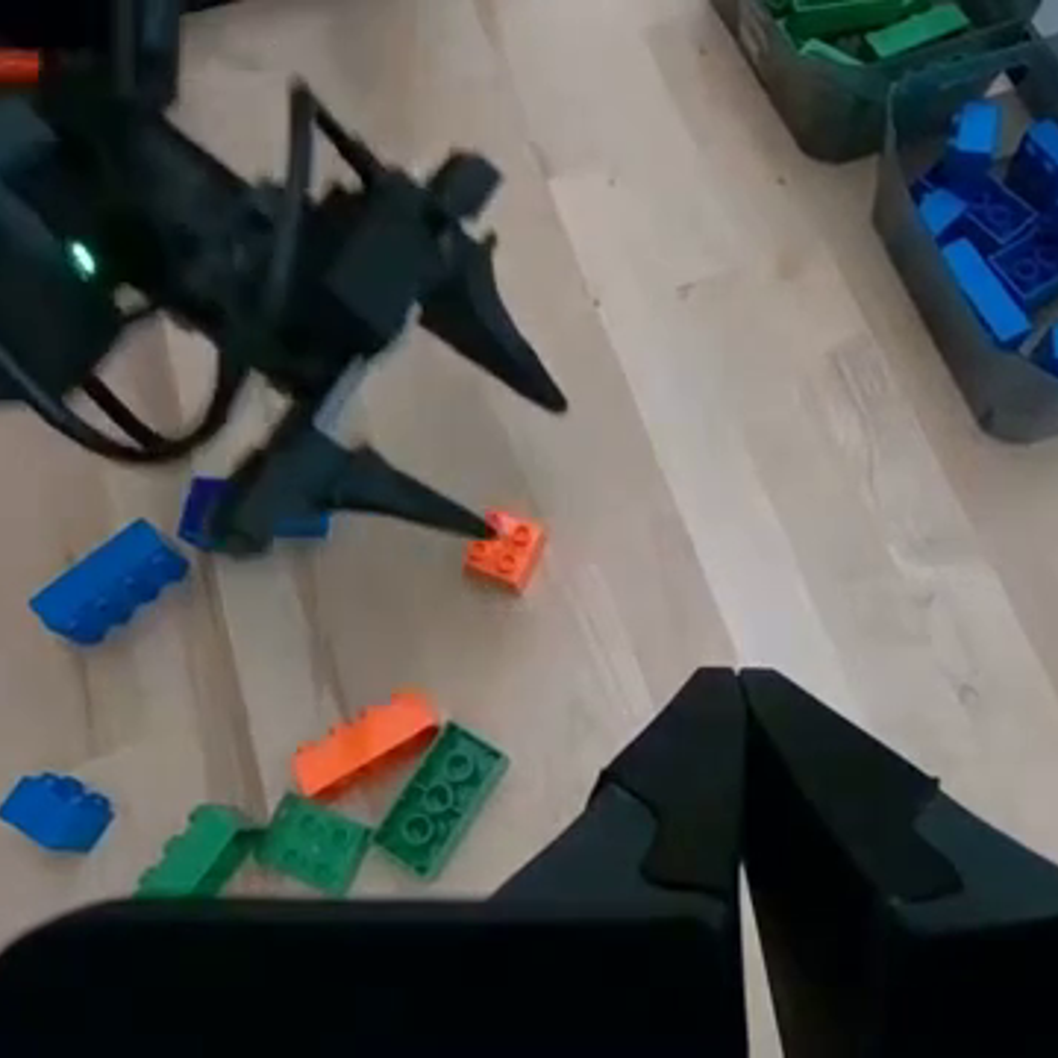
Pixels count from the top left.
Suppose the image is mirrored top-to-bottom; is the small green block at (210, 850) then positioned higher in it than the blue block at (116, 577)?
Yes.
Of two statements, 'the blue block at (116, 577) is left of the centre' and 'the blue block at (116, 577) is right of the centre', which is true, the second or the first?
The first.
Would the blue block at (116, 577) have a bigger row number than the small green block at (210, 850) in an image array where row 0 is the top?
No.
